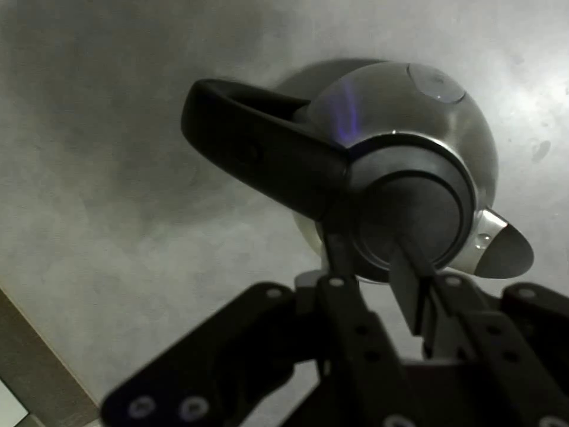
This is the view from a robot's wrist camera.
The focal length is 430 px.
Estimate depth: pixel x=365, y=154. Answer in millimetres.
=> 222 millimetres
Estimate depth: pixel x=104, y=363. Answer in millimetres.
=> 619 millimetres
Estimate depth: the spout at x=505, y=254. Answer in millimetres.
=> 245 millimetres
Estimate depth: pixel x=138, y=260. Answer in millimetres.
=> 547 millimetres
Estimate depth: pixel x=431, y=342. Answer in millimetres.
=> 130 millimetres
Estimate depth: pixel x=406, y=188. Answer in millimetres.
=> 217 millimetres
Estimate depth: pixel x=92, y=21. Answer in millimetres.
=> 466 millimetres
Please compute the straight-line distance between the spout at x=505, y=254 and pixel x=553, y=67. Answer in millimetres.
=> 232 millimetres
